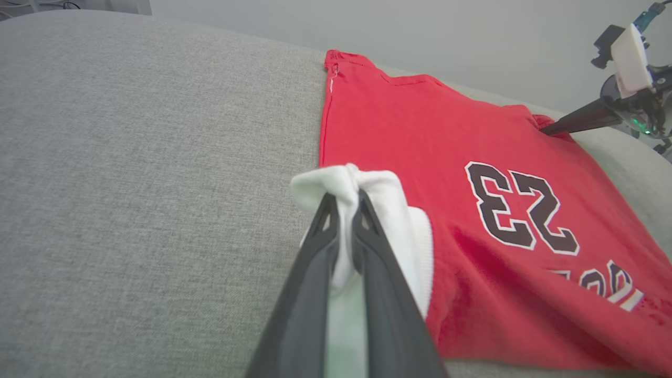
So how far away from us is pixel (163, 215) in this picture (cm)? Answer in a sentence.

In this image, the depth of pixel (163, 215) is roughly 14.0 cm.

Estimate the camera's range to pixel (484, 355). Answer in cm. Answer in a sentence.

In camera coordinates, pixel (484, 355) has a depth of 13.2 cm.

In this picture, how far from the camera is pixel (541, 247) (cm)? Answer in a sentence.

In this image, the depth of pixel (541, 247) is roughly 18.5 cm.

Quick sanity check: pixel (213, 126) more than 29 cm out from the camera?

no

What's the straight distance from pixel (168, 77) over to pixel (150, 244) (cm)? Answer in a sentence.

Between pixel (168, 77) and pixel (150, 244), the distance is 15.7 cm.

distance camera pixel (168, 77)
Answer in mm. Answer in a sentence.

From the viewpoint of this photo, pixel (168, 77) is 217 mm away.

